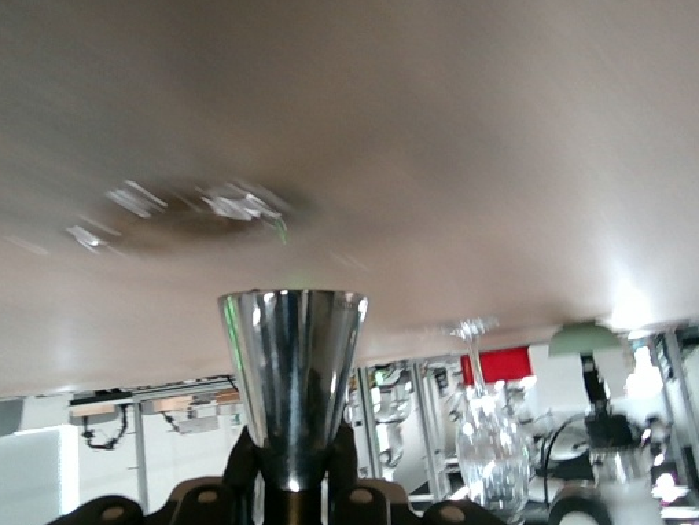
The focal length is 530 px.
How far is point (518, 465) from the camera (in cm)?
58.2
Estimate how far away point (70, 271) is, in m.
0.17
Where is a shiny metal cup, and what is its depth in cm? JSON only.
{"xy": [290, 337], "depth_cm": 12.6}
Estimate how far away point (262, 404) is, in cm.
13.0
